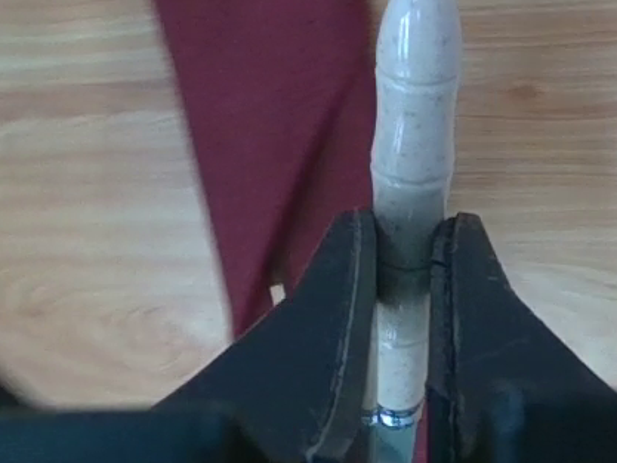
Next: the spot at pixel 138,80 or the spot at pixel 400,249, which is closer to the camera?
The spot at pixel 400,249, I think.
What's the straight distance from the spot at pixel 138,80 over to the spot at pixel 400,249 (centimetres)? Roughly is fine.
Estimated: 29cm.
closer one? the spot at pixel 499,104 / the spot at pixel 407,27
The closer one is the spot at pixel 407,27.
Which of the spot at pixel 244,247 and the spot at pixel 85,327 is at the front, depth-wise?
The spot at pixel 244,247 is the nearer one.
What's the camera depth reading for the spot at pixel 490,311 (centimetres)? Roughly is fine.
10cm, roughly.
